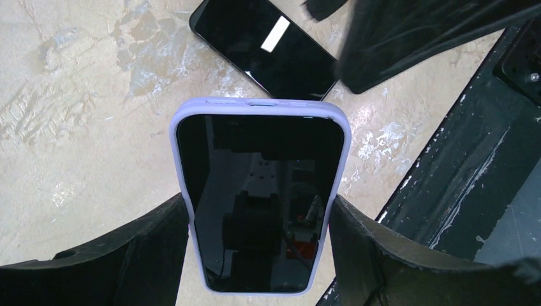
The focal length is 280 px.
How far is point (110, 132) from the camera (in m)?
0.251
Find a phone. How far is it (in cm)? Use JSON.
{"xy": [261, 148], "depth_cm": 11.2}
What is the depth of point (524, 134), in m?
0.297
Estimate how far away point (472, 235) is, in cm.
28.8
